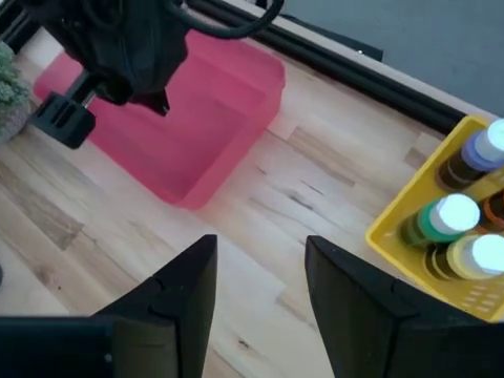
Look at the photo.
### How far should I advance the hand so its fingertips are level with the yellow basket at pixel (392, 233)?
The gripper's remaining advance to be level with the yellow basket at pixel (392, 233) is 20.3 cm.

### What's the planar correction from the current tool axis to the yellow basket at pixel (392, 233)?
To line the gripper up with the yellow basket at pixel (392, 233) in its own frame, it should move 14.6 cm right and 10.0 cm down.

